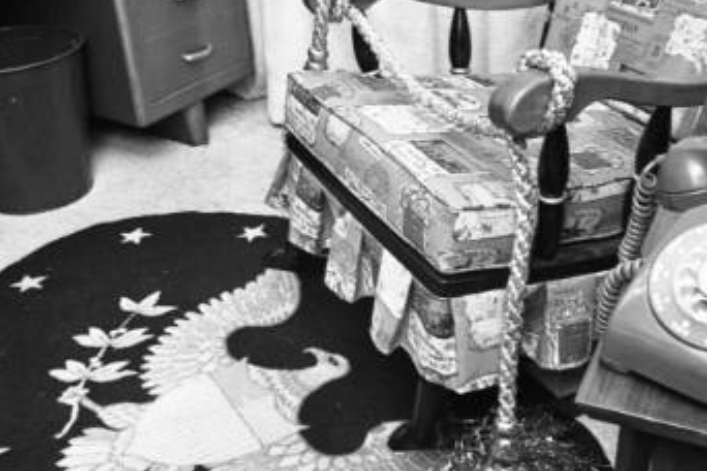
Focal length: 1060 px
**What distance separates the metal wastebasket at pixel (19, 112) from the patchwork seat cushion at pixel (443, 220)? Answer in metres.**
Roughly 0.978 metres in a straight line.

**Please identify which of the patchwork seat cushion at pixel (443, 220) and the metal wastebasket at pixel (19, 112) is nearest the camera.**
Pretty sure it's the patchwork seat cushion.

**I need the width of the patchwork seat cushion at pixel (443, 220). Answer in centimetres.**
Around 45.8 centimetres across.

